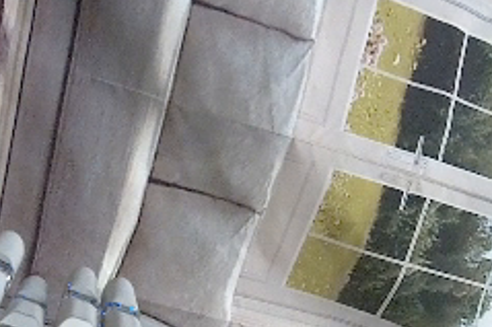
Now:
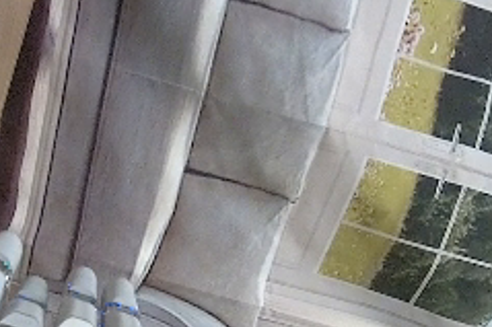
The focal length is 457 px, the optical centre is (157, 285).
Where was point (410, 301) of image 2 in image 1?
[377, 313]
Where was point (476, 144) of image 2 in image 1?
[439, 157]
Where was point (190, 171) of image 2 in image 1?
[154, 181]
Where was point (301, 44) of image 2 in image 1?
[266, 52]
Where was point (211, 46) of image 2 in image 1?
[173, 52]
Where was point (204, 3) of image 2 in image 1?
[167, 7]
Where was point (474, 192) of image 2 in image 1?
[437, 204]
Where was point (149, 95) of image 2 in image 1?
[110, 101]
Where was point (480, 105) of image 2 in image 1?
[442, 118]
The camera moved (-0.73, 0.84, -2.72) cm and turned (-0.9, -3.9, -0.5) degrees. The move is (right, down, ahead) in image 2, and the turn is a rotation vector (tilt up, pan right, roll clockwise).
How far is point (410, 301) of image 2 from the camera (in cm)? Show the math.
Same point in image 1: (377, 313)
Lens distortion: small
Corrected for the turn = (377, 313) rotated by (0.9, 3.9, 0.5) degrees = (416, 309)
Parallax in y = 309 - 301 = 8 px, too small to triangulate
Depth by eye ~ 61.5 cm
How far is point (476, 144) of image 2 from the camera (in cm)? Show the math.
Same point in image 1: (439, 157)
Lens distortion: small, but non-square pixels can throw off triangulation
Depth by eye ~ 56.2 cm
